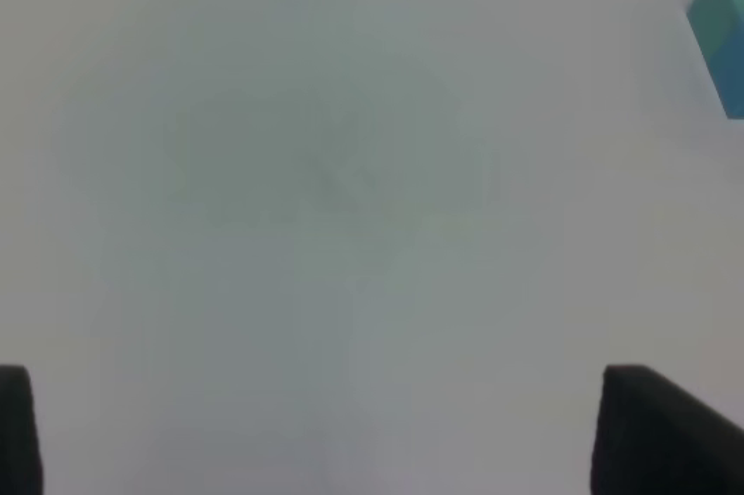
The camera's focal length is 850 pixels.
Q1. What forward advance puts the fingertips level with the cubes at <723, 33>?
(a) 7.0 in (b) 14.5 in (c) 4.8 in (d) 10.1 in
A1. b

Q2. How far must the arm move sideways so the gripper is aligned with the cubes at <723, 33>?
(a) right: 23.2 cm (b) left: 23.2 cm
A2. a

